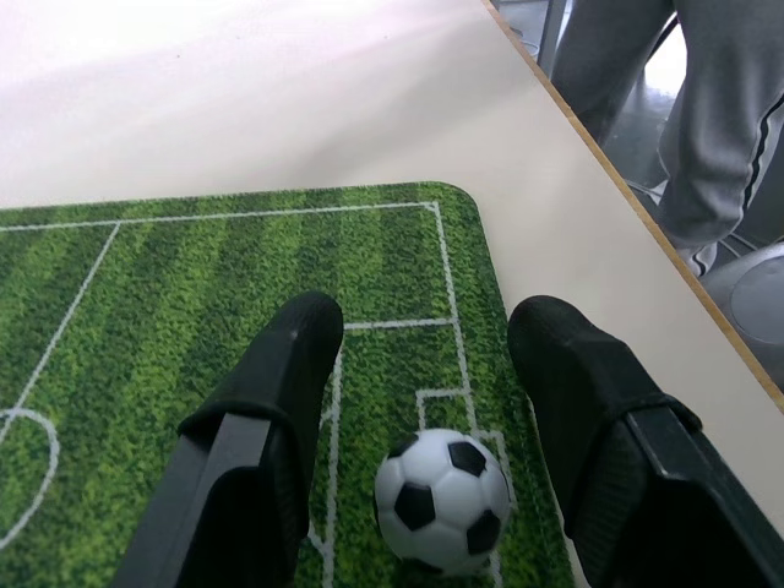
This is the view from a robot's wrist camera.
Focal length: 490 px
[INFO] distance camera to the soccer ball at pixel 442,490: 8cm
